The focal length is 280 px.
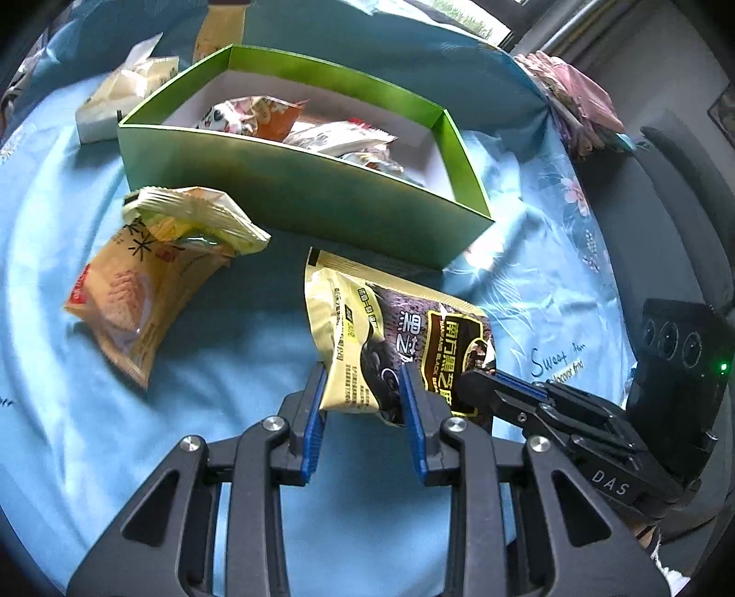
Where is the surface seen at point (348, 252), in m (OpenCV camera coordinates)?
(-0.015, -0.035, 0.208)

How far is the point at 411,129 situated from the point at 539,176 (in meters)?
0.425

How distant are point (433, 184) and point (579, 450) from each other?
0.272 meters

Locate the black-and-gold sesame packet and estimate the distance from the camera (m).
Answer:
(395,340), 0.131 m

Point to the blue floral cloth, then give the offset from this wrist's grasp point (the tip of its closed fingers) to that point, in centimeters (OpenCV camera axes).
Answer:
[230,413], offset (-7.3, 2.5, -0.4)

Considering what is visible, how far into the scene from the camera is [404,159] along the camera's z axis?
30.3 cm

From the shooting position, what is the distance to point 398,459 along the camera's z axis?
149 mm

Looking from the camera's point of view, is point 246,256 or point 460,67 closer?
point 246,256

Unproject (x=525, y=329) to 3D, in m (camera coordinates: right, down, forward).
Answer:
(0.157, 0.029, 0.250)

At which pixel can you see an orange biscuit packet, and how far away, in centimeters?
[133,303], 10.7 centimeters

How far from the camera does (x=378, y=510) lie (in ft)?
0.423

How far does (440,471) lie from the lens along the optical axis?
0.064 metres

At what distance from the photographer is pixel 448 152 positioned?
259 millimetres

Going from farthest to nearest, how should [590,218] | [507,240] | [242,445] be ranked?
1. [590,218]
2. [507,240]
3. [242,445]

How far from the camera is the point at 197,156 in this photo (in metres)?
0.127

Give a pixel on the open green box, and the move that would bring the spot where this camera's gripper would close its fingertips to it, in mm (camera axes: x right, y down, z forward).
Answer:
(299, 193), offset (-43, -101, 33)

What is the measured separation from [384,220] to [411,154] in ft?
0.601

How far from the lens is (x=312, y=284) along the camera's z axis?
13.7 centimetres

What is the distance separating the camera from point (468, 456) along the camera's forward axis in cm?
6.3

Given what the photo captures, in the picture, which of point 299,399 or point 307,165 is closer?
point 299,399

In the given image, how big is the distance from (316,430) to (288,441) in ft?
0.038

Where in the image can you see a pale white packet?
(120, 101)
